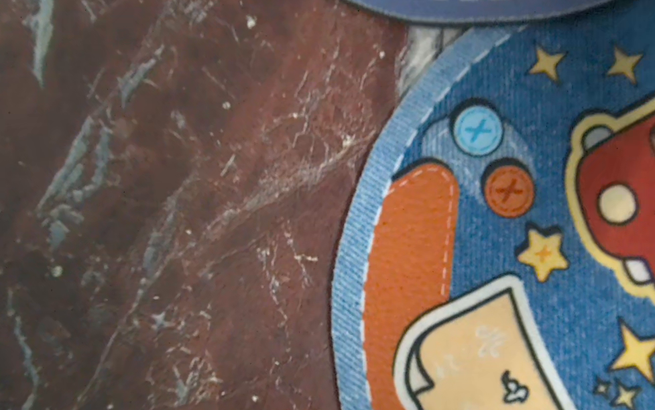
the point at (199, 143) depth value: 13 cm
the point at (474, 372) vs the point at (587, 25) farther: The point at (587, 25)
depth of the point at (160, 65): 13 cm
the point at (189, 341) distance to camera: 11 cm
